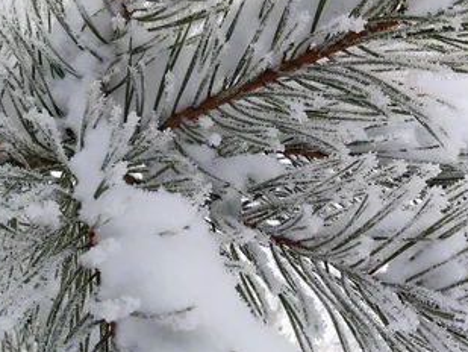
> What's the minimum gripper opening that fits around the brown twig at pixel (x=276, y=75)? Use a full sentence.
The brown twig at pixel (x=276, y=75) measures 0.5 centimeters across.
> From this vantage point, how far off is the clump of snow at pixel (x=217, y=348)? Use a full sentence.
The clump of snow at pixel (x=217, y=348) has a depth from the camera of 30.8 centimeters.
> What is the depth value of the brown twig at pixel (x=276, y=75)? Use a full sentence.
In camera coordinates, the brown twig at pixel (x=276, y=75) has a depth of 37.2 centimeters.
